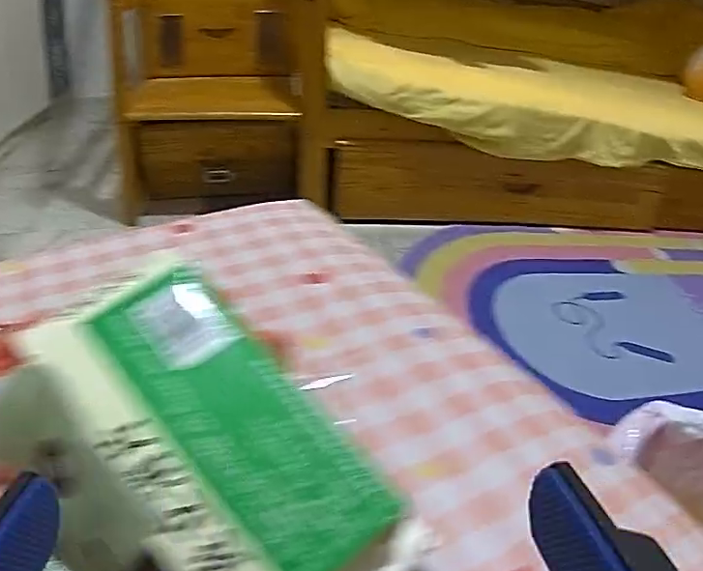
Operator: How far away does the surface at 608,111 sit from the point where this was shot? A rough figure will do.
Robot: I'd say 1.4m.
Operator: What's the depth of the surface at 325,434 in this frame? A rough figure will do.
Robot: Close to 0.2m.
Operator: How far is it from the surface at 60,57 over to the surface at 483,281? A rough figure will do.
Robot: The distance is about 2.1m.
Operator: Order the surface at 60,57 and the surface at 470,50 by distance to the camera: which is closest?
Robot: The surface at 470,50, I think.
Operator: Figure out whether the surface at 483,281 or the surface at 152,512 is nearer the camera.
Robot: The nearer one is the surface at 152,512.
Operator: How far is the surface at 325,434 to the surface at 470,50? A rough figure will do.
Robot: Best guess: 1.9m.
